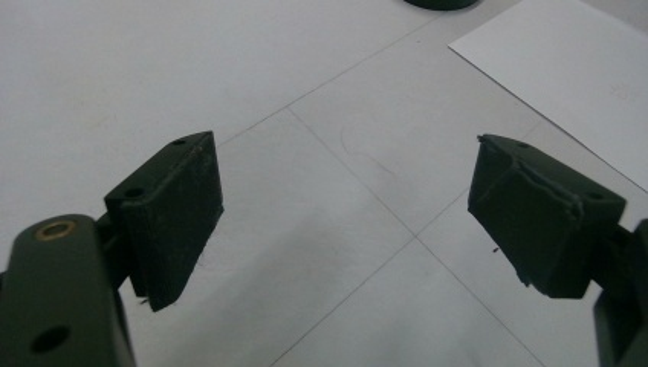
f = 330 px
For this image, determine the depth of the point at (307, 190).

The point at (307, 190) appears at a camera distance of 14.8 centimeters.

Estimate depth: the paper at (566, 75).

In camera coordinates, the paper at (566, 75) has a depth of 18.8 centimeters.

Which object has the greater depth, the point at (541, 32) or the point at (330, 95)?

Measured from the camera, the farther of the point at (541, 32) and the point at (330, 95) is the point at (541, 32).

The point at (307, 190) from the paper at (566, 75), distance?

The segment joining the point at (307, 190) and the paper at (566, 75) has a length of 16.5 centimeters.

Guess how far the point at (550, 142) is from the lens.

The z-distance from the camera to the point at (550, 142) is 16.5 centimeters.

